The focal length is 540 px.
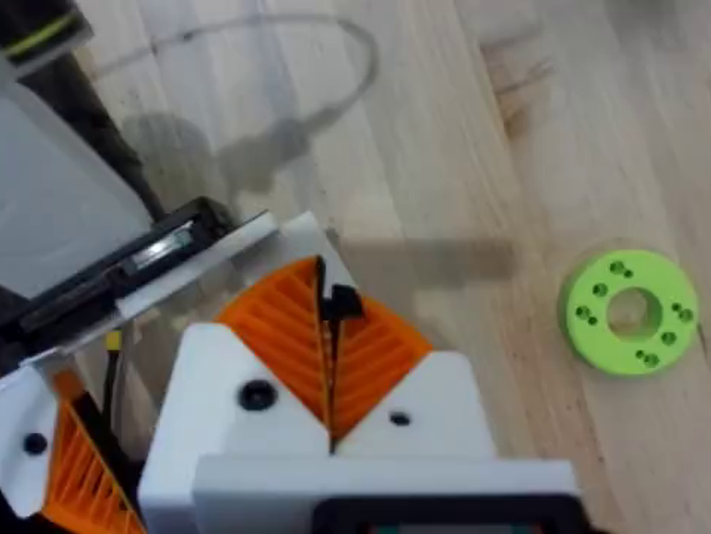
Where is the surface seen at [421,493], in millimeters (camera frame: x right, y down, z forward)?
(13, 44, 108)

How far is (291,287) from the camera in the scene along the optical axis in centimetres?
18.1

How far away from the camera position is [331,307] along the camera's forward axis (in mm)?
181

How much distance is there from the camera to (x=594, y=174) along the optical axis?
39.9cm

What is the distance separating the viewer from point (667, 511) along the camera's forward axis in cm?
41.4

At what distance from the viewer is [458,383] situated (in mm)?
161

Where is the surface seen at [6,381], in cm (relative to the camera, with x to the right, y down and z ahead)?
(-15.0, 5.0, 22.4)

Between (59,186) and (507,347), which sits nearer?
(59,186)

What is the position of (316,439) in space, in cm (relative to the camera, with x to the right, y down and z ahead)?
(-1.0, 4.2, 13.1)

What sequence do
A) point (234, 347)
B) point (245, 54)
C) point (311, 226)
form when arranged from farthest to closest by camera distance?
1. point (245, 54)
2. point (311, 226)
3. point (234, 347)

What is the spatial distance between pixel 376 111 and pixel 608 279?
0.199 meters

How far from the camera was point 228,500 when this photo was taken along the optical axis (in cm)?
10.8

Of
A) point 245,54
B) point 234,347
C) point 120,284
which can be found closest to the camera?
point 234,347

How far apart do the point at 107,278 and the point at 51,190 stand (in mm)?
46

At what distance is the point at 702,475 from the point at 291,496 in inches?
16.47

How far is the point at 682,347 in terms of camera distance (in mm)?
387

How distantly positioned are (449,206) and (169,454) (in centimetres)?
30.9

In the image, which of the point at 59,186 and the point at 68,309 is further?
the point at 68,309

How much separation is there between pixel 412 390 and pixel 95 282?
132 mm

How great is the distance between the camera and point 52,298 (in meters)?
0.206

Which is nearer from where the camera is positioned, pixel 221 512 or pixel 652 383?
pixel 221 512

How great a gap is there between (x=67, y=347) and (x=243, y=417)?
141 millimetres

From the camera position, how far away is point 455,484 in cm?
11.0
